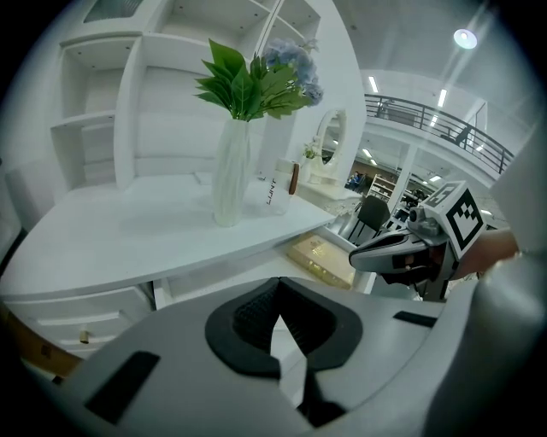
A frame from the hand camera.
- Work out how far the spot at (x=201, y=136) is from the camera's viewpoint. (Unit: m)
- 0.538 m
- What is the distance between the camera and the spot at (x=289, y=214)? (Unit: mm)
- 415 mm
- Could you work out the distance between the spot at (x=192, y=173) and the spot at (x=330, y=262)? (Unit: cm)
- 72.8 cm
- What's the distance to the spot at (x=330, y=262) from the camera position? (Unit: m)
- 0.374 m
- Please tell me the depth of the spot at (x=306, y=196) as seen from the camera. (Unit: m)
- 1.059 m
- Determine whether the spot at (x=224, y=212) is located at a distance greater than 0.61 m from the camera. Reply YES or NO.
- NO
